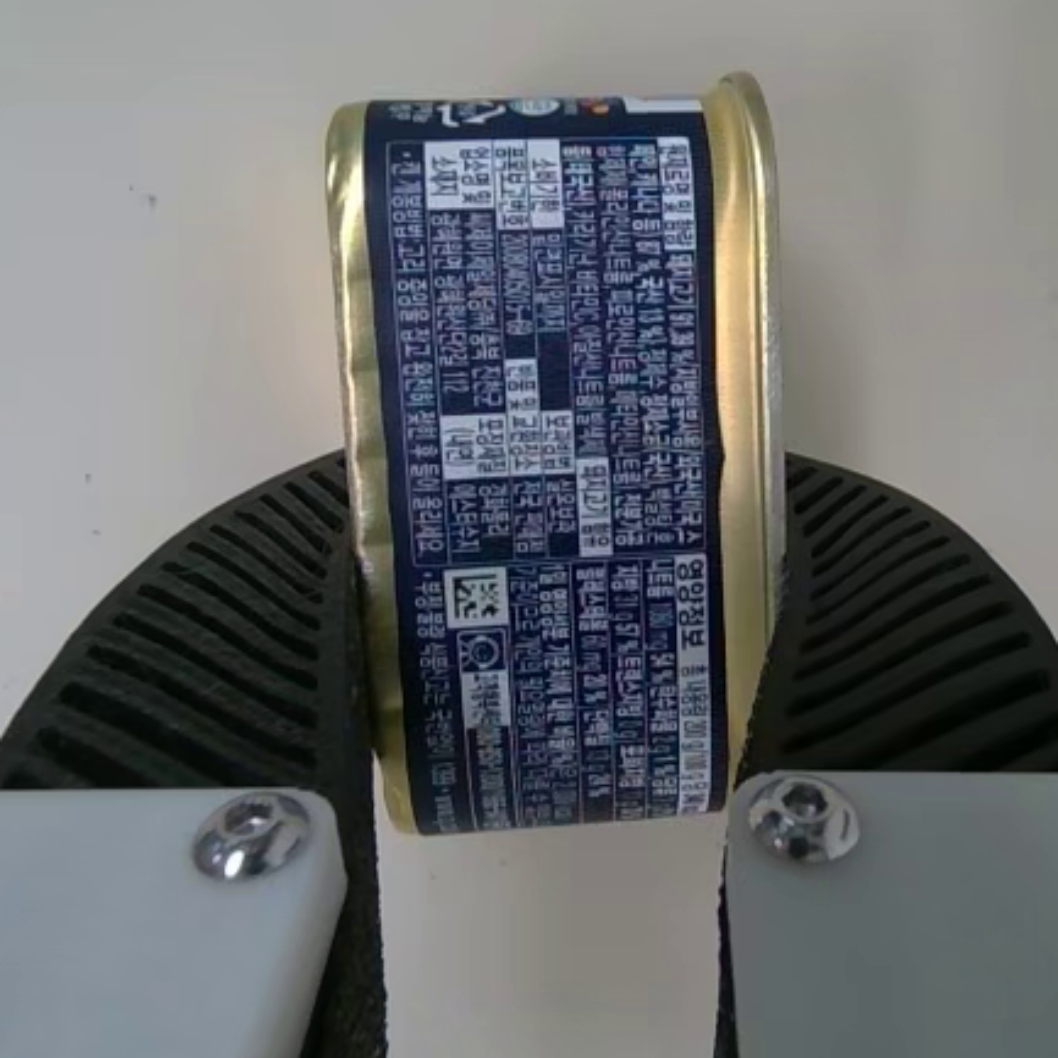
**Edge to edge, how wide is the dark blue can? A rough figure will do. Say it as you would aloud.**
two inches

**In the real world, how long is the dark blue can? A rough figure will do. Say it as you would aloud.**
three inches

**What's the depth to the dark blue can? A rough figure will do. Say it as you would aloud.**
four inches

